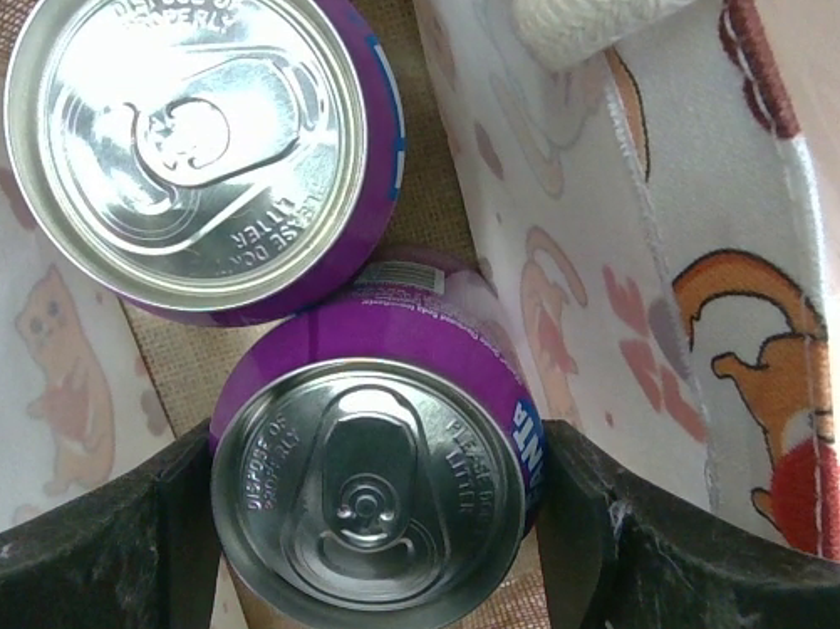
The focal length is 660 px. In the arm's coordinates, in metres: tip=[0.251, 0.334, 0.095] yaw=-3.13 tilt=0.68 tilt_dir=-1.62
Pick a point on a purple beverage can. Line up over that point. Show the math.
Purple beverage can: at (203, 118)
Spot straight below the gripper: (383, 429)
Offset right in the picture: about -0.027 m
Offset up in the picture: about 0.061 m
Picture right, in the arm's axes = (cos(yaw), sin(yaw)) = (cos(-3.13), sin(-3.13)) = (-1.000, -0.012)
Picture up, in the arm's axes = (-sin(yaw), cos(yaw)) = (0.012, -1.000)
Move = offset right * picture right + offset up * picture up = -0.027 * (-1.000, -0.012) + 0.061 * (0.012, -1.000) = (0.028, -0.061) m
Goal = tip + move = (0.251, 0.334) + (0.028, -0.061) = (0.279, 0.273) m
Distance to move = sqrt(0.028^2 + (-0.061)^2) = 0.067 m
Lined up before the move (within 0.02 m)? 0.067 >= 0.02, so no
